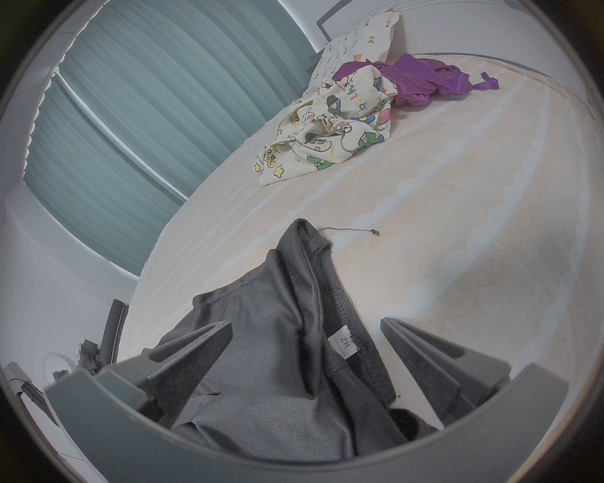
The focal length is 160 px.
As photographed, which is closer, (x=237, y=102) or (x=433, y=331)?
(x=433, y=331)

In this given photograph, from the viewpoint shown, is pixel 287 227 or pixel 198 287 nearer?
pixel 287 227

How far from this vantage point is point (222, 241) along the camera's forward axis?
0.273 m

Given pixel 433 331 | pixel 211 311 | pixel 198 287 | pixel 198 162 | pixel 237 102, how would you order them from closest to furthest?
pixel 433 331, pixel 211 311, pixel 198 287, pixel 237 102, pixel 198 162

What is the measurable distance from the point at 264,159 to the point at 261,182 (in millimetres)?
46

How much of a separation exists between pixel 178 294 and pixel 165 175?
4.999ft

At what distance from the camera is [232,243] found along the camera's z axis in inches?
9.72

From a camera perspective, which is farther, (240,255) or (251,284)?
(240,255)

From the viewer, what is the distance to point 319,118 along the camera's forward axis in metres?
0.199

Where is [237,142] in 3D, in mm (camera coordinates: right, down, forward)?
(-566, -876, 1254)

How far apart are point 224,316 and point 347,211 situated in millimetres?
171

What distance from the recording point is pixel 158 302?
1.143ft

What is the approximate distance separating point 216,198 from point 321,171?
0.411 m

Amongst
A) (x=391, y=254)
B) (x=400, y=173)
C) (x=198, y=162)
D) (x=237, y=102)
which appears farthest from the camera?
(x=198, y=162)

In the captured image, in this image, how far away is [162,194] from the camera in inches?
49.83

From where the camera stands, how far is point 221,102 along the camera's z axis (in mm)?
990

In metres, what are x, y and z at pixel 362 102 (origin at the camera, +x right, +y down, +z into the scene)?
(0.074, -0.169, 0.156)

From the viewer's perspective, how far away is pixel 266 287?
142 mm

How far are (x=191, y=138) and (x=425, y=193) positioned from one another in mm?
1654

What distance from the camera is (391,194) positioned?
0.138 meters

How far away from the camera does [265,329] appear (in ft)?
0.390

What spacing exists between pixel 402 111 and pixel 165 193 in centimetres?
186.5

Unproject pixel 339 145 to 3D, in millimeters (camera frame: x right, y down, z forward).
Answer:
(49, -125, 192)
